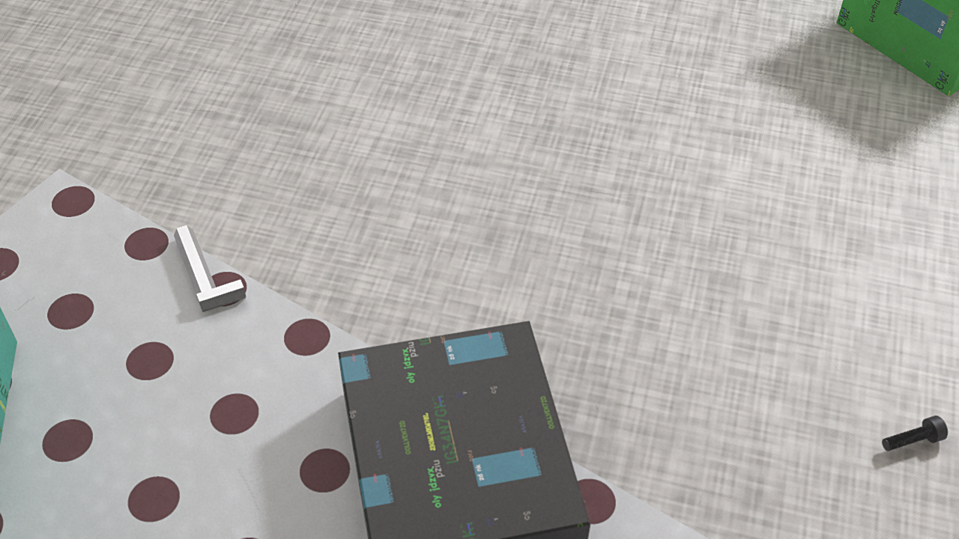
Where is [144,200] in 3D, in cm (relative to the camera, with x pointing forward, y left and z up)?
(52.0, 14.7, 3.0)

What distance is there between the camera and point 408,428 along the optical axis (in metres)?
0.41

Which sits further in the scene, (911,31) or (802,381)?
(911,31)

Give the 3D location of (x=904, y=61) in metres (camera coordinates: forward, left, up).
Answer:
(0.578, -0.207, 0.102)

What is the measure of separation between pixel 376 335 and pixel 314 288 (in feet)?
0.12

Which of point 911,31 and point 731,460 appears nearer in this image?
point 731,460

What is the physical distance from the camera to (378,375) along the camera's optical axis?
0.43 m

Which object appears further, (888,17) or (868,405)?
(888,17)

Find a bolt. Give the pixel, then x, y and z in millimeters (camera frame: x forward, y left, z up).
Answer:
(927, 430), at (441, -166, -60)

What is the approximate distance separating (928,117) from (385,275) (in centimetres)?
26.9

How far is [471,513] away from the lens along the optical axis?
15.45 inches

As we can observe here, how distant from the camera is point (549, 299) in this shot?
487 millimetres

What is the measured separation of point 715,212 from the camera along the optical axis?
0.52 meters

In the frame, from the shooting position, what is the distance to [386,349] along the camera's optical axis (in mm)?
435

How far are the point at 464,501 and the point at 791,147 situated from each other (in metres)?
0.25

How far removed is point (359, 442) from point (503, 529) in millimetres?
59

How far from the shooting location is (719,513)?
42.6 centimetres

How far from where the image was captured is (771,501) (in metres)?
0.43
